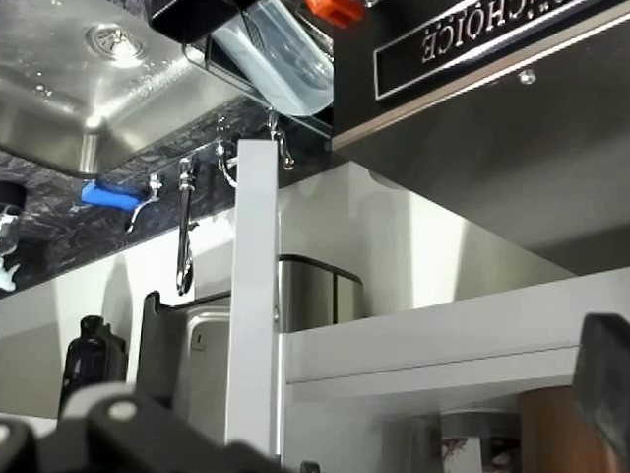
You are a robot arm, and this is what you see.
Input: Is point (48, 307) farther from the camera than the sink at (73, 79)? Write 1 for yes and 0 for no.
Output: 1
